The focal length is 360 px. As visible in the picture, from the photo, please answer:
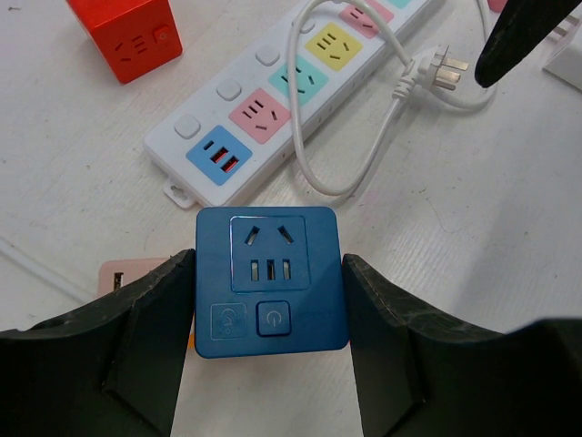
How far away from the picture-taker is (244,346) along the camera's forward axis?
131 mm

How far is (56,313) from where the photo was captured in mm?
243

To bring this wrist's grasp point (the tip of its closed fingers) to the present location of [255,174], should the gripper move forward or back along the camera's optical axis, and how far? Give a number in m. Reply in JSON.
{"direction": "forward", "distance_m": 0.097}

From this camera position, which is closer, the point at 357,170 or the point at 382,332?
the point at 382,332

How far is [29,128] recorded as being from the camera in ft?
0.905

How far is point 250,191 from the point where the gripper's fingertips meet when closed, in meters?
0.118

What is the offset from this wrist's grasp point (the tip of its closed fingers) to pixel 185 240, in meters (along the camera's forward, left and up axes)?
(0.111, 0.066, 0.003)

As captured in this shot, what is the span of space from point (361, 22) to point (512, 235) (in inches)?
8.13

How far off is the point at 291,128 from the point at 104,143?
0.147 metres

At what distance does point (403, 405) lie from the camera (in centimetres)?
7.4

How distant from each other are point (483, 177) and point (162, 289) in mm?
276

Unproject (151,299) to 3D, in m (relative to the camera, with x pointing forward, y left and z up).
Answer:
(0.096, 0.036, -0.021)

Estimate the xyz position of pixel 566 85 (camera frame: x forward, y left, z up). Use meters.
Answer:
(0.316, -0.253, 0.122)

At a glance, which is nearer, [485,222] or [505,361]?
[505,361]

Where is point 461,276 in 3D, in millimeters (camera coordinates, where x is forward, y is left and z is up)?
(266, -133, -41)

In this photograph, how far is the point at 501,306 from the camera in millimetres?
262

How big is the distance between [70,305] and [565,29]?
0.467 meters

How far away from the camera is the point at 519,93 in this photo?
311 mm

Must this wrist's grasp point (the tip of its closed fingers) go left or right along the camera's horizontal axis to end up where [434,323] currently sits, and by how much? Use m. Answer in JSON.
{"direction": "right", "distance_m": 0.037}

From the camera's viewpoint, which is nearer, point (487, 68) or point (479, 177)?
point (487, 68)

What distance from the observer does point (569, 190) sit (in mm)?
290

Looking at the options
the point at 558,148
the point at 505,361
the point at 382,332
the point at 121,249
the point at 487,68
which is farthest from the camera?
the point at 558,148

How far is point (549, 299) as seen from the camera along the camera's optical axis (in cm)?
26.6

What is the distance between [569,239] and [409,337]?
0.949 feet

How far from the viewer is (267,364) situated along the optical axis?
0.796 feet

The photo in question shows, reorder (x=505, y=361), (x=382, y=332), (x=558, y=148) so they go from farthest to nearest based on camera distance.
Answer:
(x=558, y=148), (x=382, y=332), (x=505, y=361)

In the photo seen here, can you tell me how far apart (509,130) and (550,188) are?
5.8 centimetres
